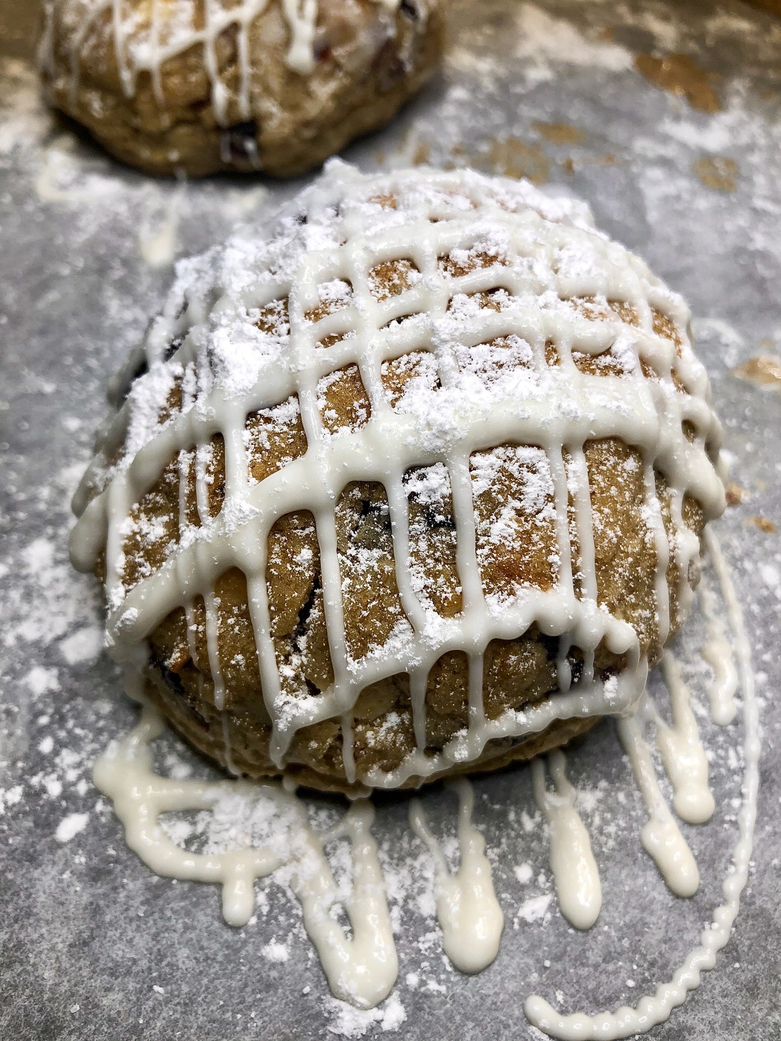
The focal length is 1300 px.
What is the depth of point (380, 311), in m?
0.181
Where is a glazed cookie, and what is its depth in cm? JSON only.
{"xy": [405, 484], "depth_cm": 17.2}
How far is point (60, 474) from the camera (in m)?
0.222
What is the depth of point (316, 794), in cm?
19.3
